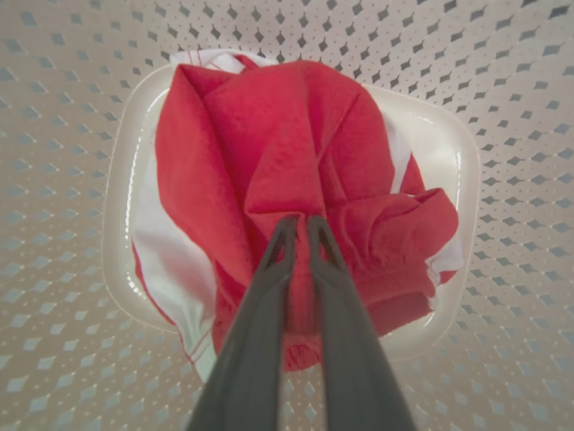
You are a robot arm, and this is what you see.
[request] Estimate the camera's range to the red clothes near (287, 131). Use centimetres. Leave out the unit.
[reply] 12.7
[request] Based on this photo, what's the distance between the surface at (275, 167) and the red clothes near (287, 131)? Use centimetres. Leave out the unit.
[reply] 1.7
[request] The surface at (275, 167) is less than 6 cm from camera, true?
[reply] No
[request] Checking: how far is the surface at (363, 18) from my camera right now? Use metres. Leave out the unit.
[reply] 0.137
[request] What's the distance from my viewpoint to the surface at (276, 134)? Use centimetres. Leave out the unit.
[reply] 12.8
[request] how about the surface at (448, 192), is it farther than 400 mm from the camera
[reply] No
